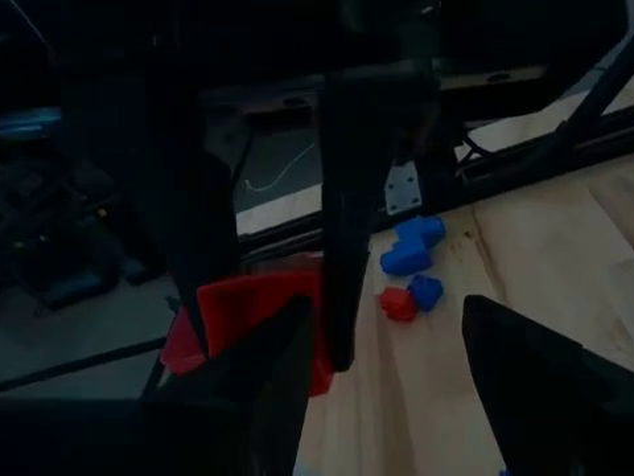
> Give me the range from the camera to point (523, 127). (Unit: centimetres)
61.9 centimetres
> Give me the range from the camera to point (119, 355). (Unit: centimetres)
218.6 centimetres
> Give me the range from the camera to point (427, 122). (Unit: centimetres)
11.3 centimetres
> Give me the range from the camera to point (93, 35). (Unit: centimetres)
11.0 centimetres
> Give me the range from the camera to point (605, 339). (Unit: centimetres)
34.9 centimetres
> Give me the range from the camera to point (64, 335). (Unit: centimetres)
257.3 centimetres
